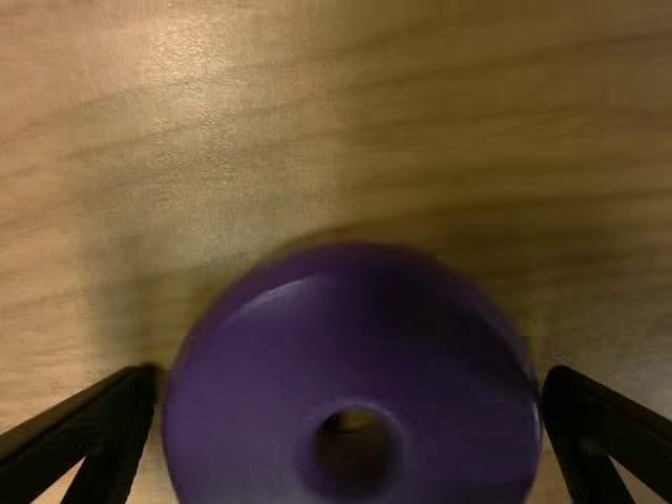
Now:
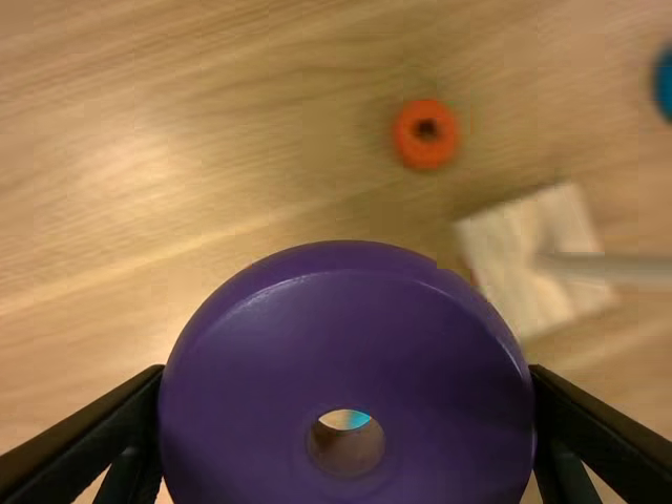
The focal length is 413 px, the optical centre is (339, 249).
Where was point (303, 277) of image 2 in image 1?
moved
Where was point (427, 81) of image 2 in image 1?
out of view
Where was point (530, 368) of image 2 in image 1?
on the gripper
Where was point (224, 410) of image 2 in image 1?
moved
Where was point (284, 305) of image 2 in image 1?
moved
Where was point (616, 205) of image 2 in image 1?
out of view
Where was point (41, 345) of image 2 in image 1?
out of view
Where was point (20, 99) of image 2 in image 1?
out of view
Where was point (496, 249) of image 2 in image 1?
out of view
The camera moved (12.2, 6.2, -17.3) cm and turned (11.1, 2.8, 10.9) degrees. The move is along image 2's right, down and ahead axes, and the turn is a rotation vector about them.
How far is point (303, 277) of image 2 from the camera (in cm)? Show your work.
In image 1: it moved, so can't triangulate
Depth ≈ 7.0 cm
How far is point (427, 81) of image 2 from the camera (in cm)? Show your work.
In image 1: out of view, so can't triangulate
Depth ≈ 27.4 cm
